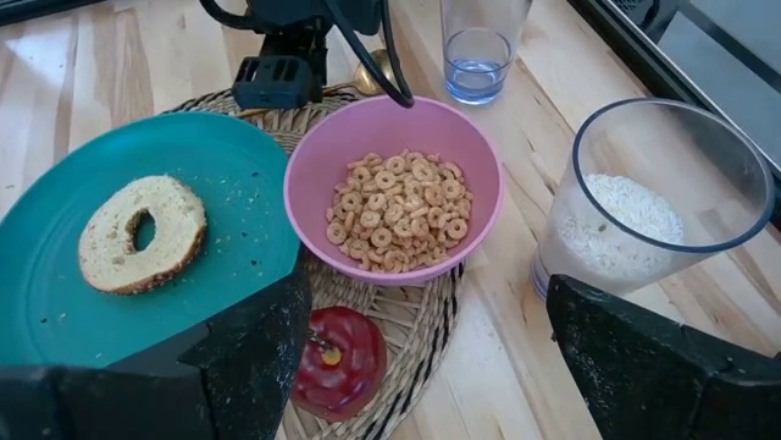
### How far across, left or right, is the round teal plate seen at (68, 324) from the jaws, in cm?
Left 26.9 cm.

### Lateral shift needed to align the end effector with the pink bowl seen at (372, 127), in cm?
Left 3.2 cm.

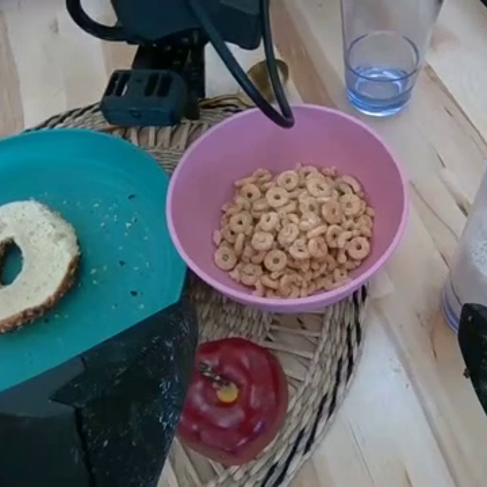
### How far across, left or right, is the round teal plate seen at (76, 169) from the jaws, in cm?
Left 19.6 cm.

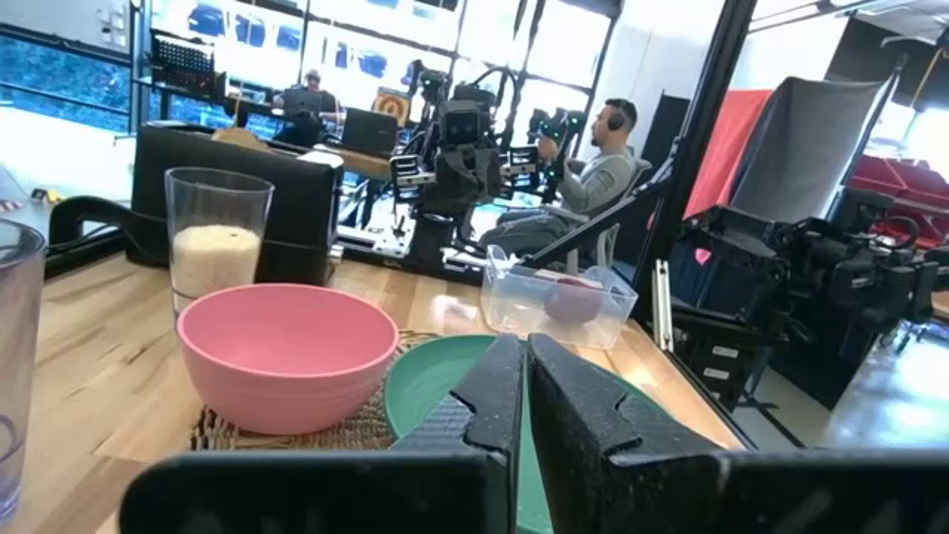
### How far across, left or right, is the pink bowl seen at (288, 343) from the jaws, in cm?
Left 17.2 cm.

